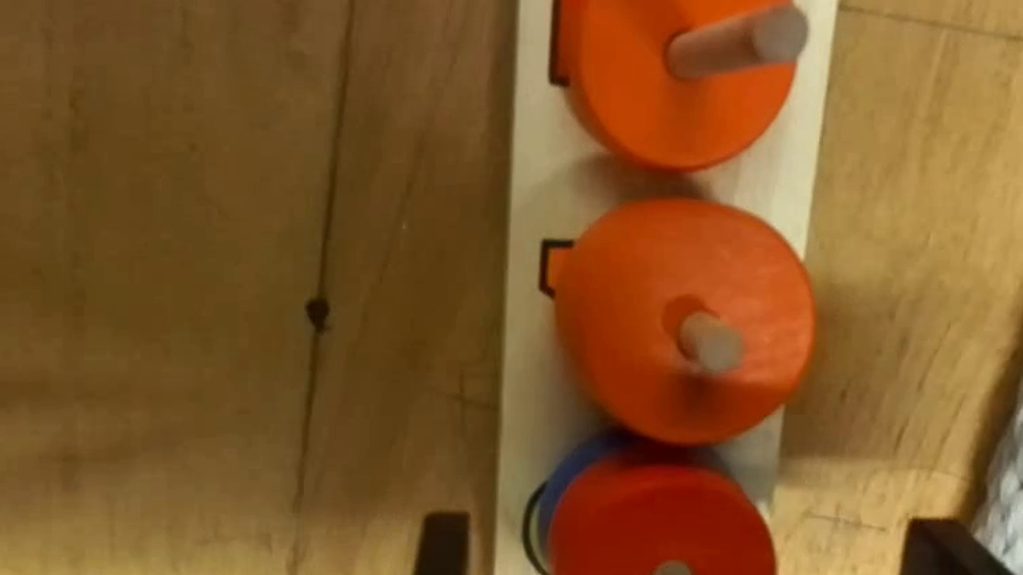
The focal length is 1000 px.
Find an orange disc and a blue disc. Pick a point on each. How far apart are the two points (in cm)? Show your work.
Orange disc: at (652, 529), depth ≈ 15.9 cm
Blue disc: at (566, 475), depth ≈ 18.0 cm
Difference across the image ≈ 1.4 cm
Depth difference = 18.0 - 15.9 = 2.1 cm
Total distance = sqrt(difference across the image^2 + depth difference^2) = sqrt(1.4^2 + 2.1^2) = 2.5 cm
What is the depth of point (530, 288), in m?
0.182
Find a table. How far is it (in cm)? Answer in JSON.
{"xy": [77, 208], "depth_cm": 17.7}
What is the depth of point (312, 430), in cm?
19.3
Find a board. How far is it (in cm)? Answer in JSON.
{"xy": [529, 414], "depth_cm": 18.7}
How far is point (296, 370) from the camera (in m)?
0.189
